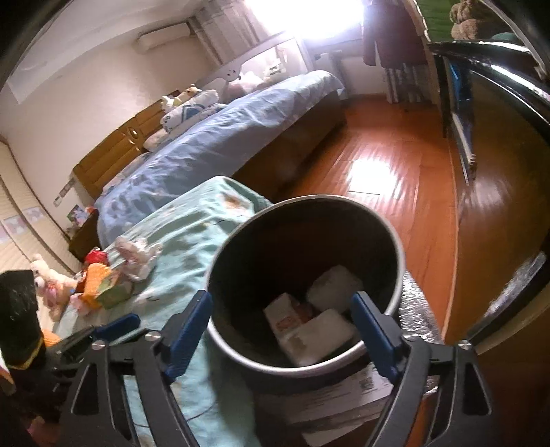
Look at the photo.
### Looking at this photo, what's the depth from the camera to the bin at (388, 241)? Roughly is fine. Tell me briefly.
Roughly 180mm from the viewpoint.

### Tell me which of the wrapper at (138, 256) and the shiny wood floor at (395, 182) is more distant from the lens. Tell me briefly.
The shiny wood floor, I'd say.

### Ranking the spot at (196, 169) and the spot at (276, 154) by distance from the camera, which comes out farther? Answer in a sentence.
The spot at (276, 154) is deeper.

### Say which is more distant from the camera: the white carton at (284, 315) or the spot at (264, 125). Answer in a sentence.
The farther one is the spot at (264, 125).

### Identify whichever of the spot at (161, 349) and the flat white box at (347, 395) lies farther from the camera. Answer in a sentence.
I'd go with the flat white box at (347, 395).

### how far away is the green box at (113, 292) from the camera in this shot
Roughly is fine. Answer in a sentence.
The depth is 244mm.

